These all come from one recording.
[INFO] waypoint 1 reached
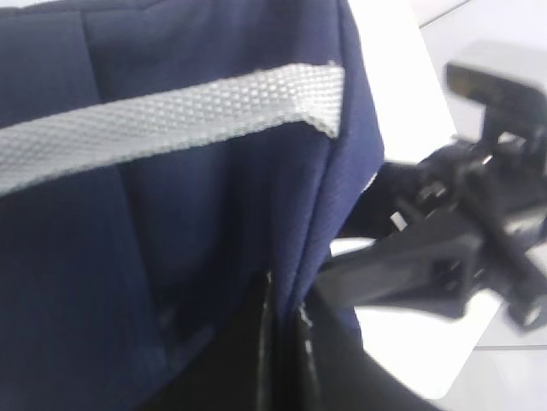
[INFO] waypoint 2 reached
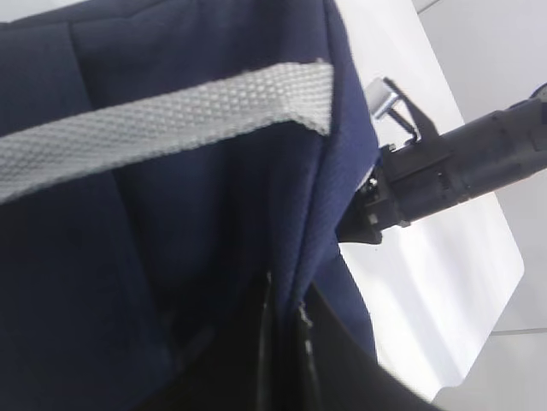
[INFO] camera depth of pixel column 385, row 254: 52.4 centimetres
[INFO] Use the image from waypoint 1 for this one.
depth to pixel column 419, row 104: 77.1 centimetres
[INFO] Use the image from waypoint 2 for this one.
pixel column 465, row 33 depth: 97.0 centimetres
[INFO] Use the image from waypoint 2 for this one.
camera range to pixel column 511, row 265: 81.4 centimetres
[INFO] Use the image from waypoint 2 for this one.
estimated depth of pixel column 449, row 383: 53.8 centimetres
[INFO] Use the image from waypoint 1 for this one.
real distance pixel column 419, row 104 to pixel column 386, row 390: 77.2 centimetres
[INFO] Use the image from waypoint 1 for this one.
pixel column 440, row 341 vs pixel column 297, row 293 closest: pixel column 297, row 293
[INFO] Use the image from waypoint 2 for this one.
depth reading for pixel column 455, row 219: 70.4 centimetres
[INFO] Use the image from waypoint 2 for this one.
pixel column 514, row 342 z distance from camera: 120.2 centimetres
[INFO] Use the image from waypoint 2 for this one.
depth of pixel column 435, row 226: 64.4 centimetres
